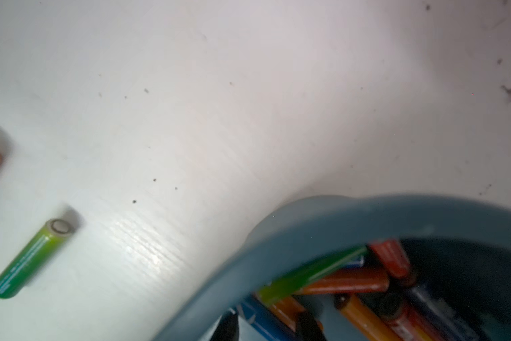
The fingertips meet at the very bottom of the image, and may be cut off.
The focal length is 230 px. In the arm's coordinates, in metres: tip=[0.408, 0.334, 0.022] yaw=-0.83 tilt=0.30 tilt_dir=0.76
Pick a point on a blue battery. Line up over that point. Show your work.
Blue battery: pixel (271, 332)
Spot straight below the gripper: (263, 316)
Error right in the image ≈ 0.004 m
Error up in the image ≈ -0.008 m
Image right, in the arm's axes = (cos(yaw), sin(yaw)) = (cos(-0.83), sin(-0.83)) = (0.675, -0.738)
Image up, in the arm's axes = (-sin(yaw), cos(yaw)) = (0.738, 0.675)
Move = error right × image right + error up × image up = 0.004 × (0.675, -0.738) + (-0.008) × (0.738, 0.675) = (-0.003, -0.008) m
Goal = tip + move = (0.408, 0.334) + (-0.003, -0.008) = (0.405, 0.326) m
Length of the move = √((-0.003)² + (-0.008)²) = 0.009 m
Lined up to begin with (within 0.02 m)? 0.009 < 0.02, so yes
